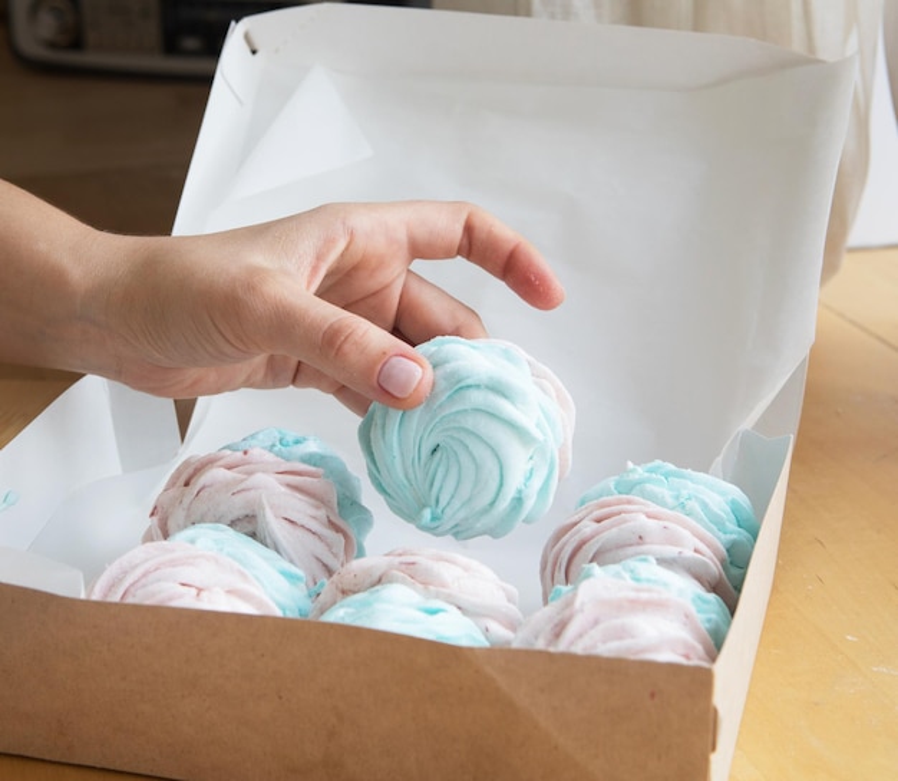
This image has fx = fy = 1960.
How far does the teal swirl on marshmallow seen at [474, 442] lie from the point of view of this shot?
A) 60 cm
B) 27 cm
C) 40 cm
A) 60 cm

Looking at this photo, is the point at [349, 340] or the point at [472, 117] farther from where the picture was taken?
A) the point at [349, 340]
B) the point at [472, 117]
B) the point at [472, 117]

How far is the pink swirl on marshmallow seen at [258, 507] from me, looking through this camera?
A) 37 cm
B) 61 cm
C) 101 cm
B) 61 cm

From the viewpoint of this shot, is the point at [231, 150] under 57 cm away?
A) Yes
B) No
B) No

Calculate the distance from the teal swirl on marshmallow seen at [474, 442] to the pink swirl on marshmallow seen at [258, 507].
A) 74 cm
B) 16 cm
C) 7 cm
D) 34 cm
C) 7 cm

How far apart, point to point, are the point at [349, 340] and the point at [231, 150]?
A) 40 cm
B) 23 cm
B) 23 cm

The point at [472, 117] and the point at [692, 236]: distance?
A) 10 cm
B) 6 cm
A) 10 cm

